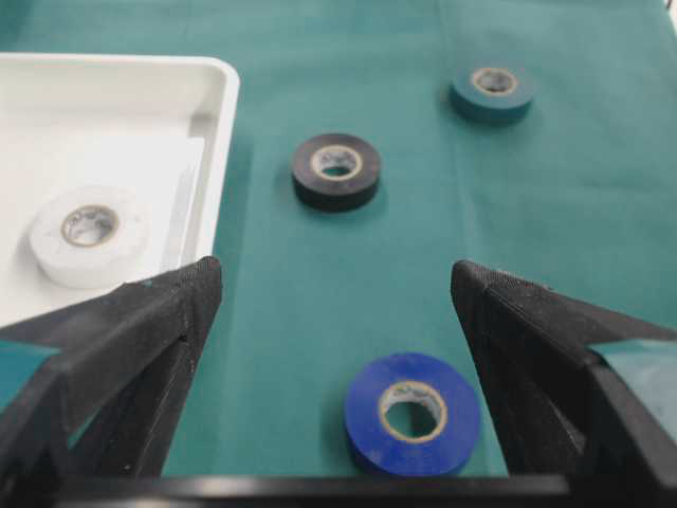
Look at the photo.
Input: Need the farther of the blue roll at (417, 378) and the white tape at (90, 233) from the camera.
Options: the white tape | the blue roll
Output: the white tape
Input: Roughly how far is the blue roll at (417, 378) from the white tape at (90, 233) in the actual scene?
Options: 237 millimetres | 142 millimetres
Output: 237 millimetres
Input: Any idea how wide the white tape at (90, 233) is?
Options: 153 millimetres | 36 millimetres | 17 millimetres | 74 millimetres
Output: 74 millimetres
